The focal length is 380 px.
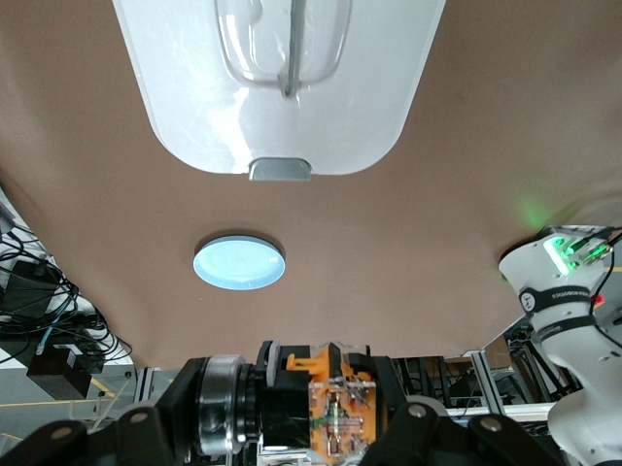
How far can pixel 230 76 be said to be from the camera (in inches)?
12.02

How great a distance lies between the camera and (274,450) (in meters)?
0.13

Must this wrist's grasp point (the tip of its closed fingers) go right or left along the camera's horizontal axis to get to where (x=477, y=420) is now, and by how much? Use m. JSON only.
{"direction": "right", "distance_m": 0.057}

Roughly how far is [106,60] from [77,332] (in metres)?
0.76

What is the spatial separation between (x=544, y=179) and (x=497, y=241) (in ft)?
0.60

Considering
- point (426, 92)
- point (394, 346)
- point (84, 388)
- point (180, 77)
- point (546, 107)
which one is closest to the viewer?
point (180, 77)

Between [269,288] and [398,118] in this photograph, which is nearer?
[398,118]

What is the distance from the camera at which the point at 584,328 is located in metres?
0.68

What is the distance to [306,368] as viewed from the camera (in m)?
0.14

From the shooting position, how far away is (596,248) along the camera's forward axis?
2.498 feet

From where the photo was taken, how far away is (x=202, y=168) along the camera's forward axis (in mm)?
382

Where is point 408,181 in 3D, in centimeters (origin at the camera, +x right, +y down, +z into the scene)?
(16.3, -9.1, 64.0)

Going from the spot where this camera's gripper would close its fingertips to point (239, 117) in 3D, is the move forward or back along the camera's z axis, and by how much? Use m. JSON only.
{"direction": "forward", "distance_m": 0.173}

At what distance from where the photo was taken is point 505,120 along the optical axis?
55.6cm

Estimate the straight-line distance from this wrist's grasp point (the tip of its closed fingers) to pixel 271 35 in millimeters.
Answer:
244

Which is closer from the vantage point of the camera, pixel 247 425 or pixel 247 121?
pixel 247 425

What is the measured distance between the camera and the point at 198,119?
13.18 inches

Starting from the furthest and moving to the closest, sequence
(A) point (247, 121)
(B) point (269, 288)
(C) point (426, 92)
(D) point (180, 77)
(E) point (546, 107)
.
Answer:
1. (B) point (269, 288)
2. (E) point (546, 107)
3. (C) point (426, 92)
4. (A) point (247, 121)
5. (D) point (180, 77)

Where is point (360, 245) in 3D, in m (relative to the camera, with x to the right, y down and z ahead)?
(0.097, 0.022, 0.779)

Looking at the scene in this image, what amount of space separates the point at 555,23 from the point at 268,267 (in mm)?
618

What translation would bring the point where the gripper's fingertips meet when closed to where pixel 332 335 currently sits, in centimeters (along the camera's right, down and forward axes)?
(7.1, 24.9, 98.4)

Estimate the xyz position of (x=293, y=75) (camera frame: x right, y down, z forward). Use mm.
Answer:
(-15, -128, 302)

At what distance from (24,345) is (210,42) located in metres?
0.97

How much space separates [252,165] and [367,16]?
172 mm

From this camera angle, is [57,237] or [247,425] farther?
[57,237]

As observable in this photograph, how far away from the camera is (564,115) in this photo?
1.820 ft

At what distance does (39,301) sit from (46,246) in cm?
19.6
